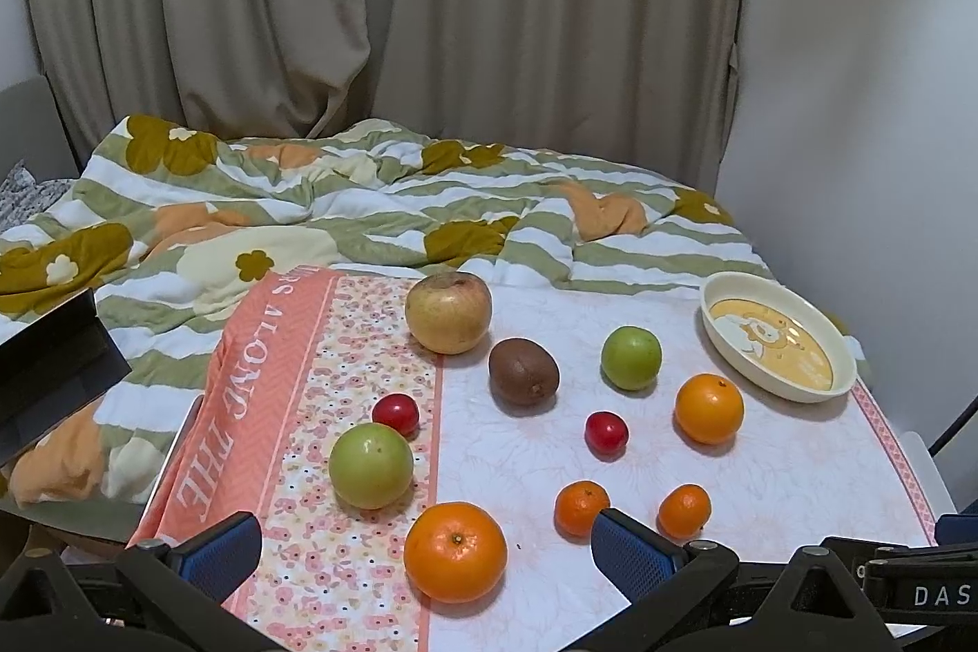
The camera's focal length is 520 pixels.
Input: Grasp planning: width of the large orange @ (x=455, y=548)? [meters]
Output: About 0.057 m
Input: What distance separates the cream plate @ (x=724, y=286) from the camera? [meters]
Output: About 0.507 m
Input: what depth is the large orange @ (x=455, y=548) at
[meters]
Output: About 0.267 m
